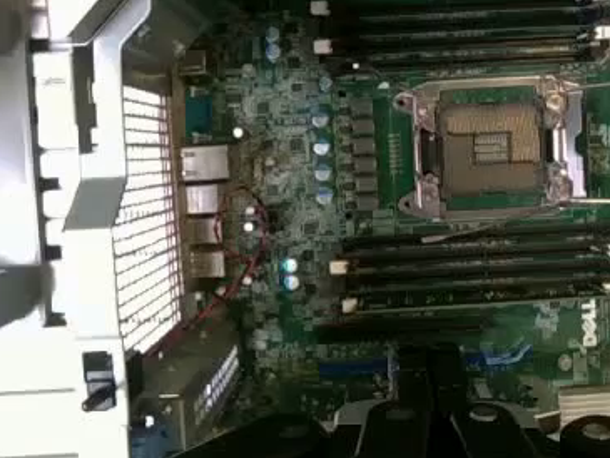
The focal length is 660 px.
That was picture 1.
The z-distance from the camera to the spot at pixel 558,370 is 36.2 cm.
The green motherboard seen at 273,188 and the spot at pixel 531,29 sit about 16.6 cm from each other.
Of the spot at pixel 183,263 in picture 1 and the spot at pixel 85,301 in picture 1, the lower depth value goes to the spot at pixel 85,301 in picture 1.
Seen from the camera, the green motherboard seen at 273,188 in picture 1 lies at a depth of 36.5 cm.
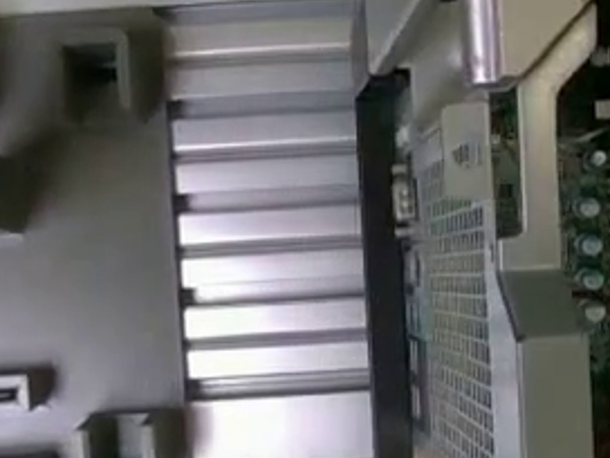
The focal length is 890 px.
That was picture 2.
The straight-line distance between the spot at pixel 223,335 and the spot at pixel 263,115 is 9.2 cm.
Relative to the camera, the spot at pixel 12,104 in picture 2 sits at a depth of 36.0 cm.
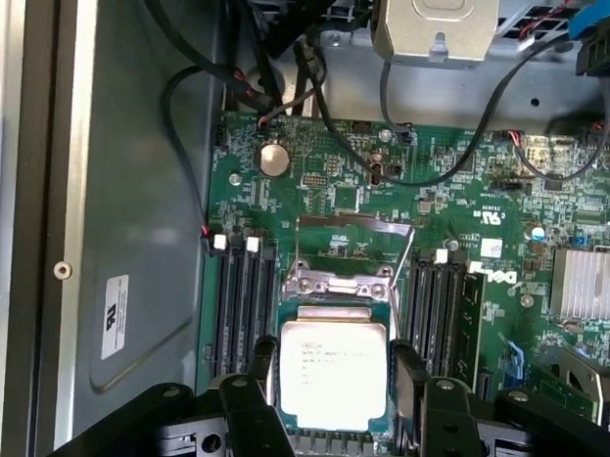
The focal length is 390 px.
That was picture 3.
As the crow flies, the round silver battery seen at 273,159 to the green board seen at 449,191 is 11.5 cm.
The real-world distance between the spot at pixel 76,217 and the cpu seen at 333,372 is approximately 10.1 cm.
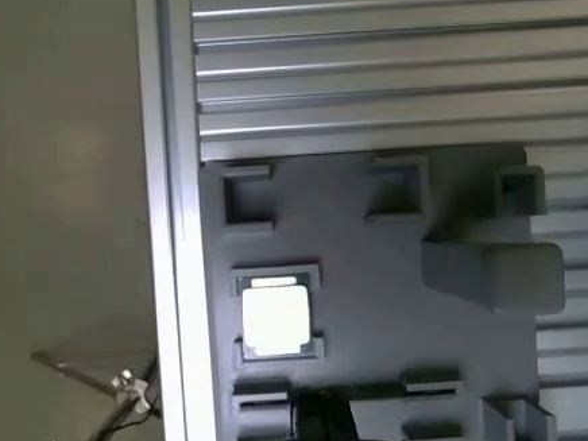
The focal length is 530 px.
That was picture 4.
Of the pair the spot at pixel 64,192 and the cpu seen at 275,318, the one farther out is the spot at pixel 64,192.
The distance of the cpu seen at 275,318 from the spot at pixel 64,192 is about 90.7 cm.
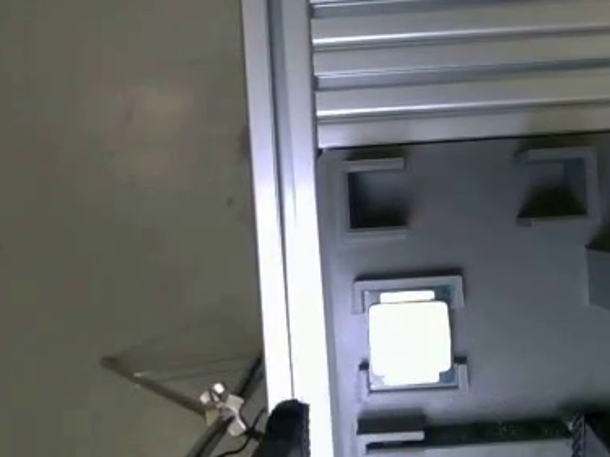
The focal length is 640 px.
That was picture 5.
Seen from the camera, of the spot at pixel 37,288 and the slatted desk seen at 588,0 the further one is the spot at pixel 37,288.
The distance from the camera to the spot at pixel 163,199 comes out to 114.1 cm.
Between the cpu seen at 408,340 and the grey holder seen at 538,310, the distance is 7.2 cm.
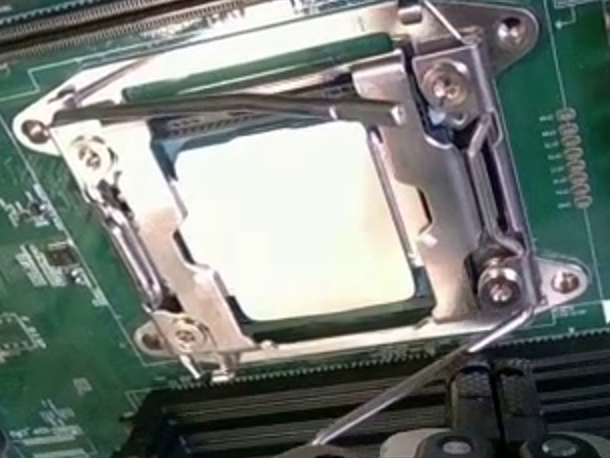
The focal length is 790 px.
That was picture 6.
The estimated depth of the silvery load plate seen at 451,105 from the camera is 13.5 cm.
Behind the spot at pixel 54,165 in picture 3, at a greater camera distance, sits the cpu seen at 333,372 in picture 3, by 4.2 cm.
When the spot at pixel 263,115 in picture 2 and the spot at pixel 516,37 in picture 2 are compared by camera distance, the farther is the spot at pixel 263,115 in picture 2.
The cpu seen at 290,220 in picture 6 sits 15.5 cm from the camera.
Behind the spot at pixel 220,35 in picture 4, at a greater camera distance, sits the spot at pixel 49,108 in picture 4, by 74.8 cm.
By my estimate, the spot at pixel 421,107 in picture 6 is 13.7 cm from the camera.
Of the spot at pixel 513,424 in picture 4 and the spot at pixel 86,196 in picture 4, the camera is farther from the spot at pixel 86,196 in picture 4.
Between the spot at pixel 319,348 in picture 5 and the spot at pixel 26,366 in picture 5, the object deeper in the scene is the spot at pixel 26,366 in picture 5.
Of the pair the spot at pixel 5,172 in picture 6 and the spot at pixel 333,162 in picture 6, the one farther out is the spot at pixel 5,172 in picture 6.
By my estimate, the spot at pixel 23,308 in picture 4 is 107.2 cm from the camera.
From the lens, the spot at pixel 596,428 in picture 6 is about 17.7 cm away.
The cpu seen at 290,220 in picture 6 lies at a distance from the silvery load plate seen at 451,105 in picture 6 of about 3.9 cm.
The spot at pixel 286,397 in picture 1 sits 37.6 cm from the camera.
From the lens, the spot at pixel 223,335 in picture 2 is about 36.5 cm away.
